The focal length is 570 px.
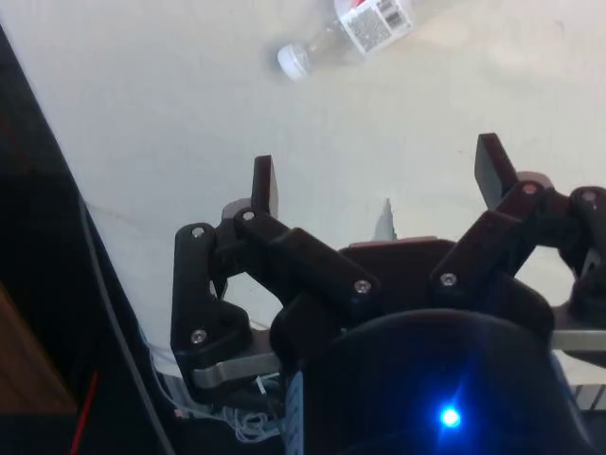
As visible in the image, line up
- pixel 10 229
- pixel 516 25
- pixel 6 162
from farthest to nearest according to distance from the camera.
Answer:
pixel 6 162 > pixel 10 229 > pixel 516 25

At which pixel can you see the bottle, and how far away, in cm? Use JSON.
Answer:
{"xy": [350, 33], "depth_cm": 48.8}

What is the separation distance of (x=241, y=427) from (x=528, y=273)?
0.581 metres

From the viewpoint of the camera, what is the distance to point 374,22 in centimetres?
48.0

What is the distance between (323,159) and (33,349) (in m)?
0.674

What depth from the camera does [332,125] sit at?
62.5 centimetres

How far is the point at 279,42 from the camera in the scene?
1.839ft

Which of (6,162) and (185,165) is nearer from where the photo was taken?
(185,165)

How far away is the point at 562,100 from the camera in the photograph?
597mm

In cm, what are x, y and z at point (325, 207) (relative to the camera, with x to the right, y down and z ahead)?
(2.5, -3.7, 70.5)

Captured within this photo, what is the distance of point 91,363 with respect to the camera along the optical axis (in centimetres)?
121.0

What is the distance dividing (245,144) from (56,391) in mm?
726

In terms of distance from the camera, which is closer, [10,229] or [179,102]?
[179,102]

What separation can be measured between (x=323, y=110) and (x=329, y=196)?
11.8 centimetres

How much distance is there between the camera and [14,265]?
138.4cm

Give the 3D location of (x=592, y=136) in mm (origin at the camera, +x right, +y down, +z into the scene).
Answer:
(309, -109, 625)

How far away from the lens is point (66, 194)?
1562 mm

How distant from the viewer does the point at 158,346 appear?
0.921 metres
